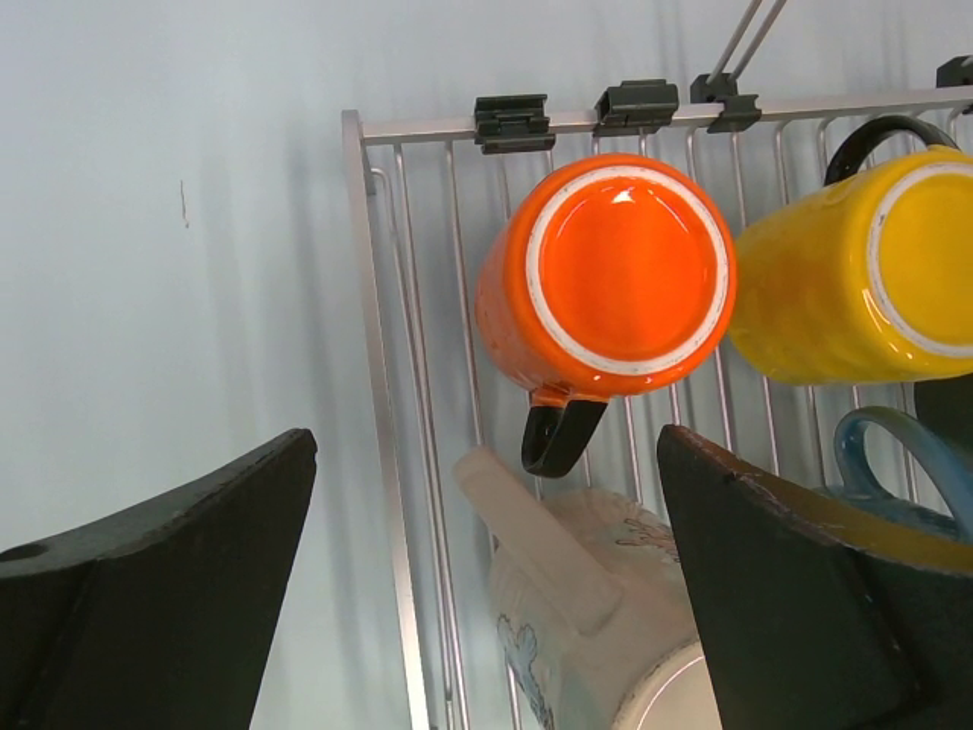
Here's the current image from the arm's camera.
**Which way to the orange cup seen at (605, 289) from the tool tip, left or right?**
Right for the orange cup seen at (605, 289).

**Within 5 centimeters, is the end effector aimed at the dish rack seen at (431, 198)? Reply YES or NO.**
NO.

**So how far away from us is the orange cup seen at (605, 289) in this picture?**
Approximately 19.8 centimeters.

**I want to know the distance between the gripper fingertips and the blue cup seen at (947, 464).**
approx 19.4 centimeters

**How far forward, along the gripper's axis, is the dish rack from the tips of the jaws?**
19.0 centimeters.

